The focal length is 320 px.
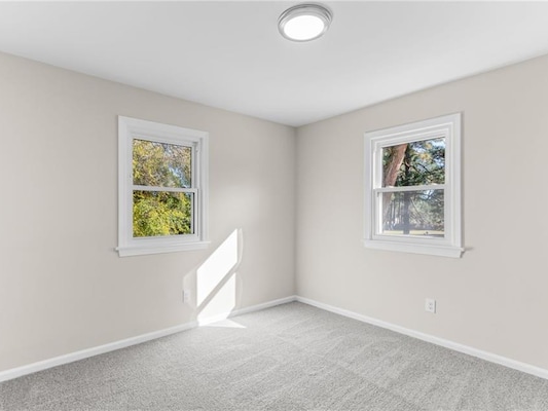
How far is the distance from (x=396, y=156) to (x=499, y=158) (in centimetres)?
97

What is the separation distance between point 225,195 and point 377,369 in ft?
7.51

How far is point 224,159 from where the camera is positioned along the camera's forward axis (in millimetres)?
3733

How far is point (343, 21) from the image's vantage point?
204cm

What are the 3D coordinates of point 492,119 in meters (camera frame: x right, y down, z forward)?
(1.82, -0.72, 2.78)

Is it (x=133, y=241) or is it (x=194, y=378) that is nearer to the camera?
(x=194, y=378)

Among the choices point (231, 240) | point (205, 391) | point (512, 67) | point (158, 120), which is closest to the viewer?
point (205, 391)

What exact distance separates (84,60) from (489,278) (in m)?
3.75

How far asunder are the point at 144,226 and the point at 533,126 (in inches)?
135

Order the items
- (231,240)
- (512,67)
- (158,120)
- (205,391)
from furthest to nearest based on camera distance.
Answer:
1. (231,240)
2. (158,120)
3. (512,67)
4. (205,391)

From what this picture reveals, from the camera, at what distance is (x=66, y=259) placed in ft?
8.53

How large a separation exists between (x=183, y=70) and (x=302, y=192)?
2.30m

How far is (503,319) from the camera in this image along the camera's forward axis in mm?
2728

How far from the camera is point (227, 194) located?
377 cm

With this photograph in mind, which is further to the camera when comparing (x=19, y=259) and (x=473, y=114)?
(x=473, y=114)

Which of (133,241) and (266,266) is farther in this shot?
(266,266)

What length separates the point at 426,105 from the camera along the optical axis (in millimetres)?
3196

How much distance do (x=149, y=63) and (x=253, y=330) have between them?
2706 millimetres

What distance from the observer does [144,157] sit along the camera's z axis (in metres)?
3.16

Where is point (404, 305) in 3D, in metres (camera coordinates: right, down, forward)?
(1.32, 1.02, 3.36)

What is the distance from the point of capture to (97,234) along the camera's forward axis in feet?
9.09

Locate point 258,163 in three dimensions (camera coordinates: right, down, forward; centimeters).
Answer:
(-20, -53, 409)

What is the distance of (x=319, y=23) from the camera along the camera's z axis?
2.03 meters
